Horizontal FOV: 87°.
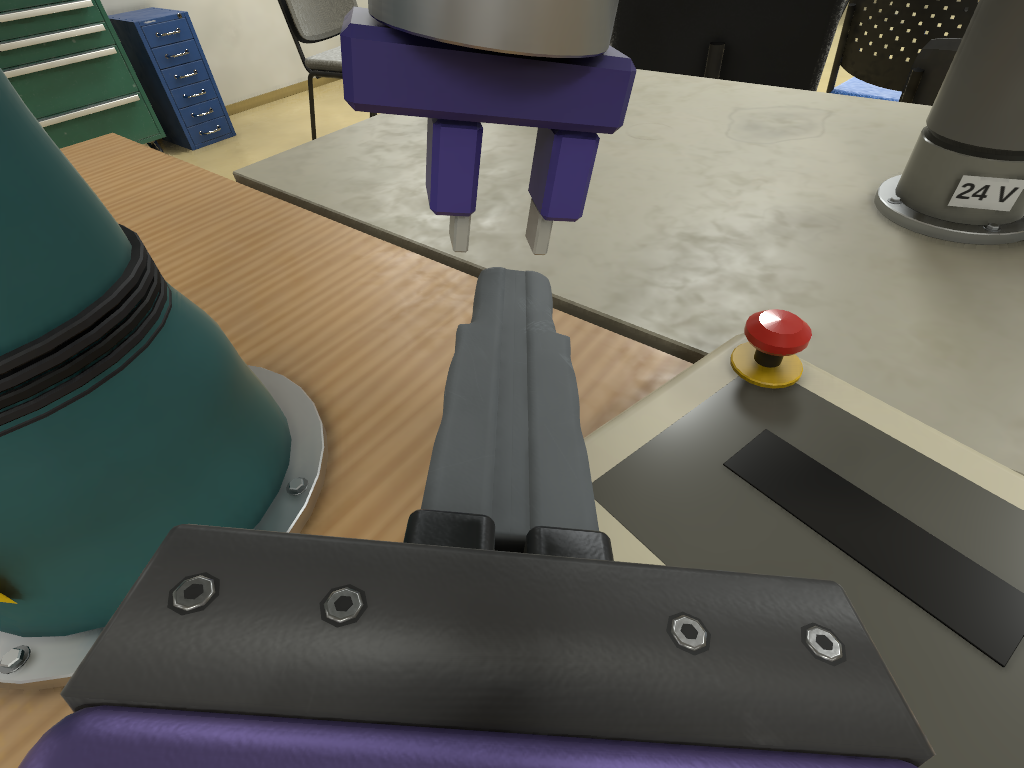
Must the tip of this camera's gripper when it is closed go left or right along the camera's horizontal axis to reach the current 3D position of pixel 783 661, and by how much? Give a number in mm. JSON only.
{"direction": "right", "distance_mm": 29}

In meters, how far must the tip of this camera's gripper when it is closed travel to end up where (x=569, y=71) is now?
0.115

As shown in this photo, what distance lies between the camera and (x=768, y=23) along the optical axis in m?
1.117

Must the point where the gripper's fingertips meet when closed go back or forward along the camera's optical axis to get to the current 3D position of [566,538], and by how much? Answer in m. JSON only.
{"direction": "back", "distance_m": 0.088}

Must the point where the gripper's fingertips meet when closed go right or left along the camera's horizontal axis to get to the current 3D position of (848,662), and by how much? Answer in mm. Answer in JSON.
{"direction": "right", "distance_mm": 36}

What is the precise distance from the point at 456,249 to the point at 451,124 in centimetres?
6.3

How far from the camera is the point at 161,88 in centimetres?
286.3

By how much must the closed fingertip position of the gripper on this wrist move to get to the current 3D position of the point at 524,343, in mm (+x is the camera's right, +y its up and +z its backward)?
(3, -18, 40)

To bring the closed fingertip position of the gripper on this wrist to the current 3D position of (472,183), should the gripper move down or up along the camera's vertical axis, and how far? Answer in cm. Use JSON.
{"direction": "up", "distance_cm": 6.5}

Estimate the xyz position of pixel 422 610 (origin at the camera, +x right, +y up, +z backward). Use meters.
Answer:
(-0.009, -0.024, -0.057)

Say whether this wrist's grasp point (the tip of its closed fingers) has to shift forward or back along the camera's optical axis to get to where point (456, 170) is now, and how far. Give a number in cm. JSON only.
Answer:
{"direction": "forward", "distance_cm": 7.8}

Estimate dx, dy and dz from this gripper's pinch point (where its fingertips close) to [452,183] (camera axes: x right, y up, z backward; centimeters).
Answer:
(-2.7, 6.5, -8.1)

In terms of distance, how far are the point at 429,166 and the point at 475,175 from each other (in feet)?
0.077

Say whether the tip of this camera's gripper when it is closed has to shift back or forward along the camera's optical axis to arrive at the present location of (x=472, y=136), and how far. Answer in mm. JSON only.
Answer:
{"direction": "forward", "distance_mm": 69}

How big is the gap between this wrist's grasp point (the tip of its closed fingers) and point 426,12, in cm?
10.6

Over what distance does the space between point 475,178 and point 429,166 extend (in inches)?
0.92

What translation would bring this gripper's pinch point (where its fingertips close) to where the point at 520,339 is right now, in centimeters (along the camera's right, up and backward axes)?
(0.2, -1.7, 3.9)

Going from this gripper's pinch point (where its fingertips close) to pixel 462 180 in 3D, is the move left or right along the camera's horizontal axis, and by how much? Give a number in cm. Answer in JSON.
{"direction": "left", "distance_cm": 2.3}

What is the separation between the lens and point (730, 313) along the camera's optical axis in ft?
1.544

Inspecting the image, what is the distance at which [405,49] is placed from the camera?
0.203 metres
